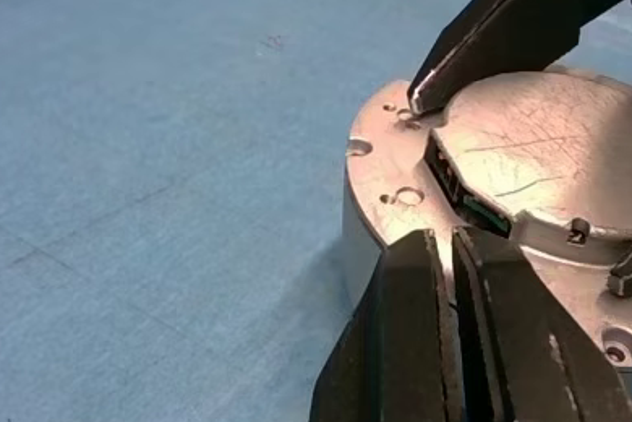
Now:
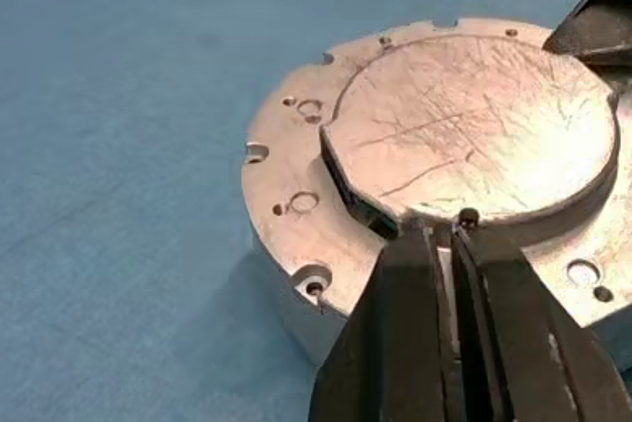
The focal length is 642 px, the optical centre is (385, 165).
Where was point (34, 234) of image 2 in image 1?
[111, 214]
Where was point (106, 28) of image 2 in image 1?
[177, 22]
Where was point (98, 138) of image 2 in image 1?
[171, 128]
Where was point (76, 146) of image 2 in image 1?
[150, 133]
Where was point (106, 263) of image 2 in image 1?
[181, 249]
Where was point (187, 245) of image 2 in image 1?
[259, 239]
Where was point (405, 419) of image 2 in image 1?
on the gripper
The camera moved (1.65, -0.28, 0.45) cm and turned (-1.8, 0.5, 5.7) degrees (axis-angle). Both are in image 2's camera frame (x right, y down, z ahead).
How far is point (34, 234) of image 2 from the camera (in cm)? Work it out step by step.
In image 1: (111, 214)
Lens distortion: small
Corrected for the turn = (111, 214) rotated by (1.8, -0.5, -5.7) degrees = (110, 221)
Parallax in x = 110 - 34 = 76 px
Pixels from centre = 110 - 385 = -275 px
Depth = (focal length · move right - pixels from centre · move ahead) / parallax = (642 · 1.65 - (-275) · 0.45) / 76 = (1059.3 - (-123.75)) / 76 = 1183.05 / 76 = 15.6 cm
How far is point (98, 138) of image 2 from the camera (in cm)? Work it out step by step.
In image 1: (171, 128)
Lens distortion: small
Corrected for the turn = (171, 128) rotated by (1.8, -0.5, -5.7) degrees = (161, 129)
Parallax in x = 161 - 98 = 63 px
Pixels from centre = 161 - 385 = -224 px
Depth = (focal length · move right - pixels from centre · move ahead) / parallax = (642 · 1.65 - (-224) · 0.45) / 63 = (1059.3 - (-100.8)) / 63 = 1160.1 / 63 = 18.4 cm
